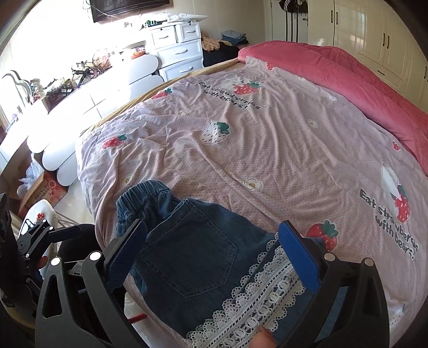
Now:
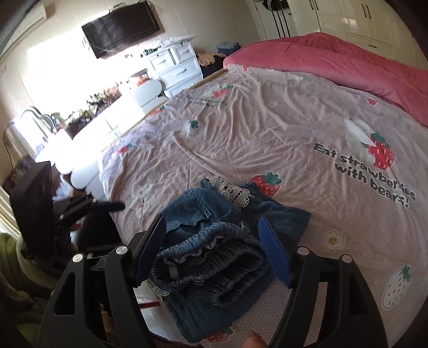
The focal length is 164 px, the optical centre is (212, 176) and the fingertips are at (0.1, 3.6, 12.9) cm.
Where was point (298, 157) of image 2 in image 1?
[350, 205]
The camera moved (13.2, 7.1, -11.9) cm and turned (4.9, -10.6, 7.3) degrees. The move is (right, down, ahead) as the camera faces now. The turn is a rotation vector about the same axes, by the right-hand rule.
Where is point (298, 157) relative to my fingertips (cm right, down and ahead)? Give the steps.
Same point in image 1: (350, 205)
Lens distortion: too large to triangulate
Depth: about 28.5 cm
Right of the camera: about 16.8 cm
Down from the camera: about -3.7 cm
From the fingertips = (right, down, depth) - fingertips = (16.8, -3.7, 28.5) - (0.1, 3.6, 12.9) = (16.7, -7.3, 15.6) cm
Would the fingertips close on that exact spot? no
